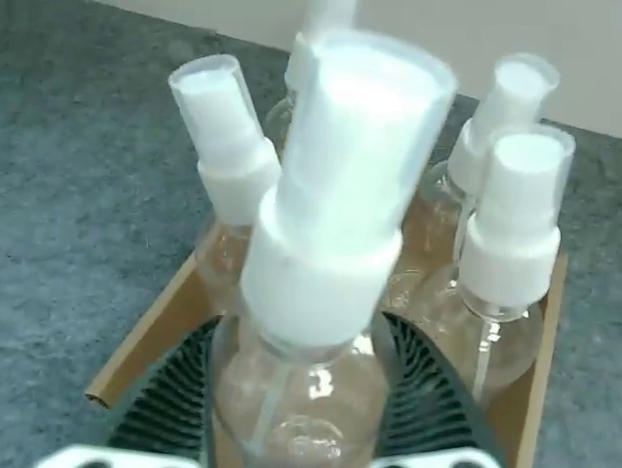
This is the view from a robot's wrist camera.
Q1. I'm trying to figure out if the held bottle located at (297, 420) or the surface at (93, 204) is closer to the camera. Which?
A1. The held bottle located at (297, 420) is closest.

Q2. Compared with the surface at (141, 113), is the surface at (575, 280) closer to the camera?
A2. Yes

Q3. distance from camera to the surface at (553, 231)? No need to be exact.
A3. Its depth is about 4 in.

Q4. Guess how far the surface at (526, 295) is from the lens. No need to be exact.
A4. 5 in or so.

